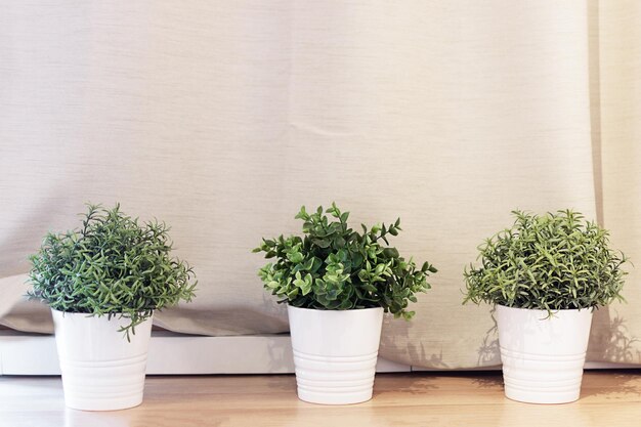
Q: From the green foliage at <342, 265>, how far is the potted plant at <108, 303>?
A: About 0.26 meters.
Q: From the pot rim at <544, 310>, how far is the white ceramic pot at <100, 360>?
A: About 0.50 meters.
Q: Give me the longest visible dimension of the green foliage at <342, 265>.
A: About 0.20 meters.
Q: Find the distance between the green foliage at <342, 265> and the camera.
A: About 1.31 meters.
Q: What's the distance to the pot rim at <544, 310> from the camera position?
A: About 1.32 meters.
